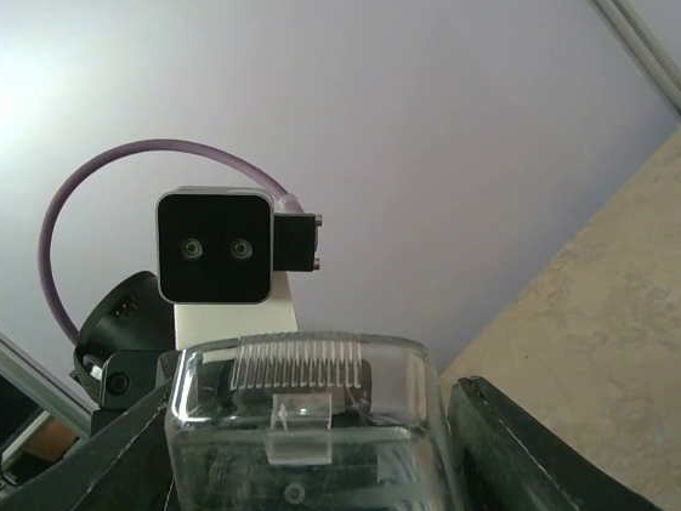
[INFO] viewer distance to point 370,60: 70 centimetres
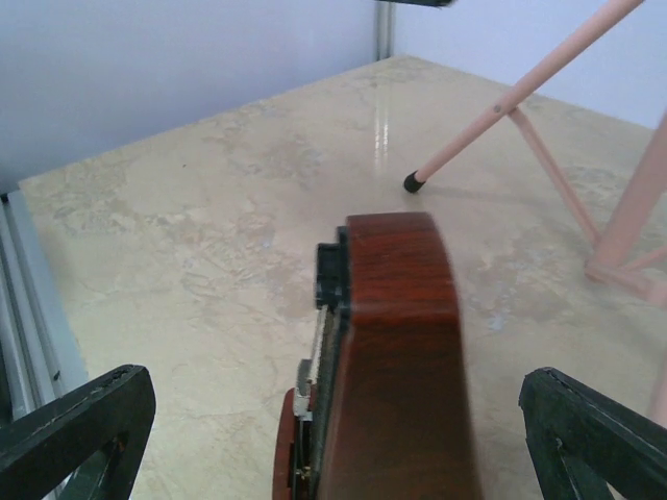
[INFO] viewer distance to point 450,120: 59 centimetres
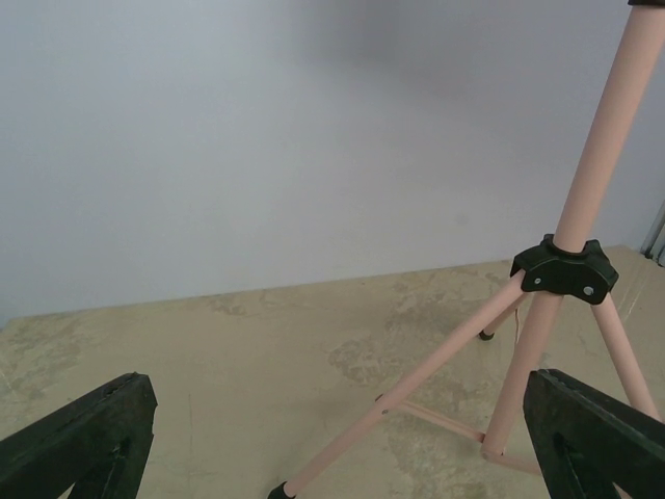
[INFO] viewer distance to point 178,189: 55 centimetres
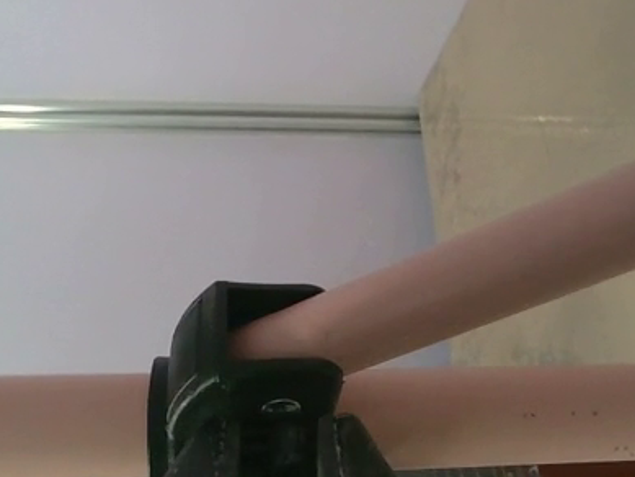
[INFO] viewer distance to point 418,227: 83 centimetres
